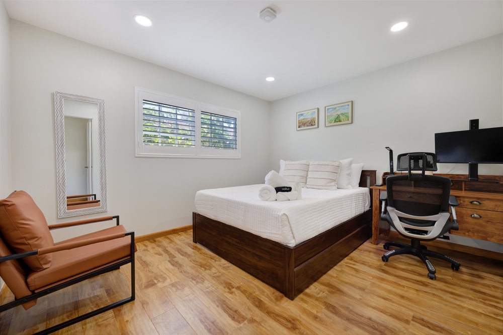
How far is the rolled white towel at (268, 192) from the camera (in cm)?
212.1
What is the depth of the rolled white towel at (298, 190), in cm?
228.9
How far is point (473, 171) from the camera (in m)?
2.31
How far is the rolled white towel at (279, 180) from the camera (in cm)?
225.0
